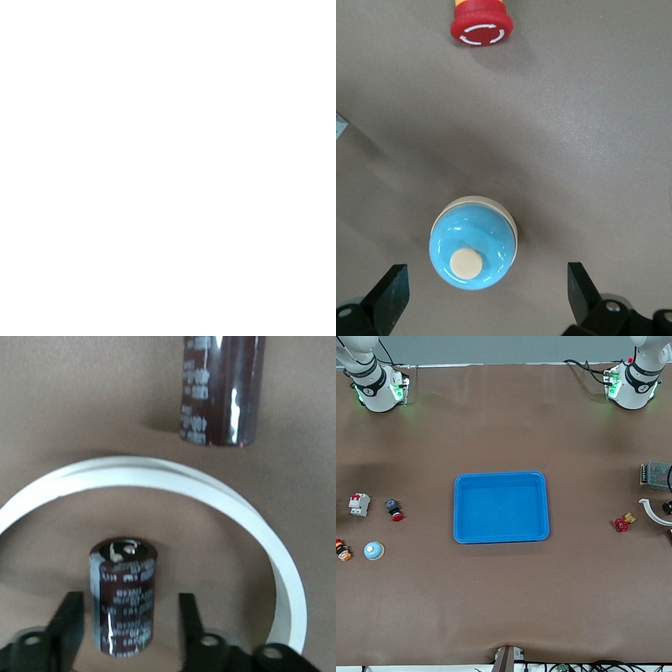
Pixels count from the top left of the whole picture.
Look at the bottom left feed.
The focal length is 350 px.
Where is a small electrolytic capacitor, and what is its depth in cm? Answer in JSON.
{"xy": [124, 594], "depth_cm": 14.4}
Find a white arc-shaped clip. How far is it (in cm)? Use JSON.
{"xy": [130, 476], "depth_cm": 13.5}
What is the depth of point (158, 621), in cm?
18.4
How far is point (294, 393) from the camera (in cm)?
14.7
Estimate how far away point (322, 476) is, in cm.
15.8
